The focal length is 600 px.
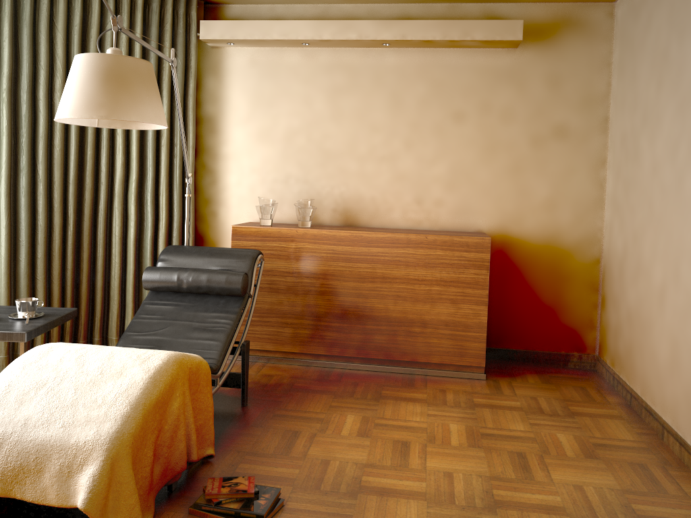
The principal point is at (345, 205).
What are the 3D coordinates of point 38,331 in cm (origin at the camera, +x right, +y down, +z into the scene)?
(-135, 56, 262)

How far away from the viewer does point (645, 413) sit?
3149mm

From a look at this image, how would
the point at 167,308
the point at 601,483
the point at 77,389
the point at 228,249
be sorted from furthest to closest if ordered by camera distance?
the point at 228,249 → the point at 167,308 → the point at 601,483 → the point at 77,389

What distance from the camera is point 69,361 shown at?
7.28 feet

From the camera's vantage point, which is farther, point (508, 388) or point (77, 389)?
point (508, 388)

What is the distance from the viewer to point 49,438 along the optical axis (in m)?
1.88

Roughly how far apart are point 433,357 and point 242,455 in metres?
1.56

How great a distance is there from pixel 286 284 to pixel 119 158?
1.37m

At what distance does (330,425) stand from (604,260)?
221 cm

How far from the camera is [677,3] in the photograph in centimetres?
296

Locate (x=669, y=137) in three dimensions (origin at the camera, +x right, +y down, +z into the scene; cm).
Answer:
(163, -34, 300)

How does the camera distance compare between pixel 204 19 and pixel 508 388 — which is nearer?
pixel 508 388

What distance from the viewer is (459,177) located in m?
4.15

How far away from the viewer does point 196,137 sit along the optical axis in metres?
4.41

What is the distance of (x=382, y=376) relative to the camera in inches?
147

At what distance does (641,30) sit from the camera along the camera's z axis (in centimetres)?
347

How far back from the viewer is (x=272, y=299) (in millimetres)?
3905

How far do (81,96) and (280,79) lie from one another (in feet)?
6.90

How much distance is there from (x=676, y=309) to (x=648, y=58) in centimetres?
142

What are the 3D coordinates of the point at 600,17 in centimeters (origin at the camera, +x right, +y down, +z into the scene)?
(171, -126, 399)

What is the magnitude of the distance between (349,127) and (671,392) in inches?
99.3

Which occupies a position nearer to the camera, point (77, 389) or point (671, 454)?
point (77, 389)

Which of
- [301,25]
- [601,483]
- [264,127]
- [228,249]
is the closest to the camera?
[601,483]
